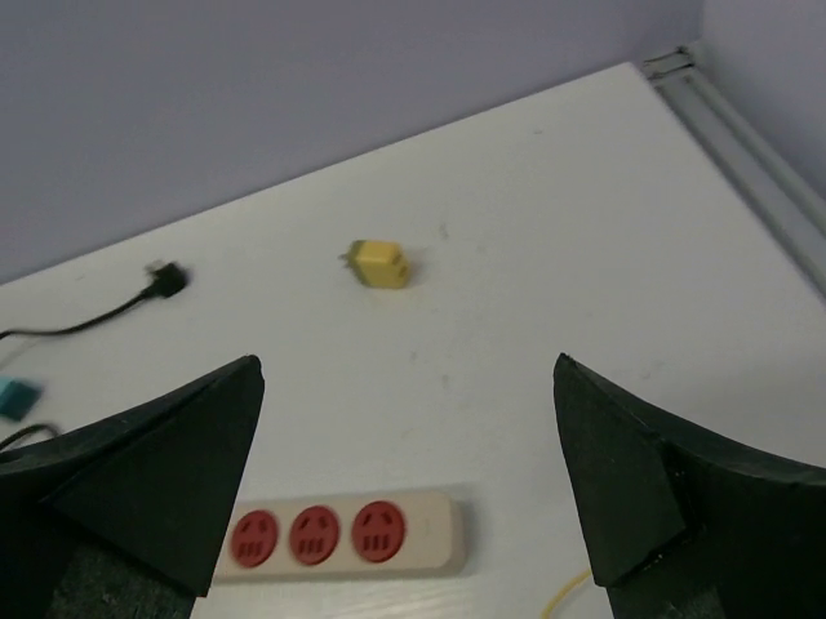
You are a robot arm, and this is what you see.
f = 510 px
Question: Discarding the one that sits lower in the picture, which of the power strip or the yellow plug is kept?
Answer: The yellow plug.

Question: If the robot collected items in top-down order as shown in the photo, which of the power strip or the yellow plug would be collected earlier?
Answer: The yellow plug.

